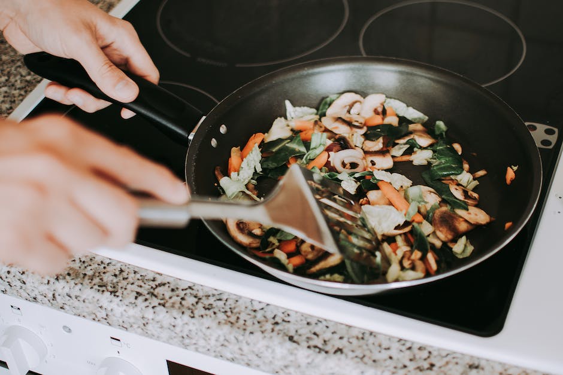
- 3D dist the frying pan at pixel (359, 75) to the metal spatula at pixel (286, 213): 20.4 cm.
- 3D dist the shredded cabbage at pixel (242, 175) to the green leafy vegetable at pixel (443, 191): 16.3 cm.
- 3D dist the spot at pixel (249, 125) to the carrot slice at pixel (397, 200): 15.3 cm.
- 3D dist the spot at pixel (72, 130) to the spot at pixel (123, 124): 26.2 cm.
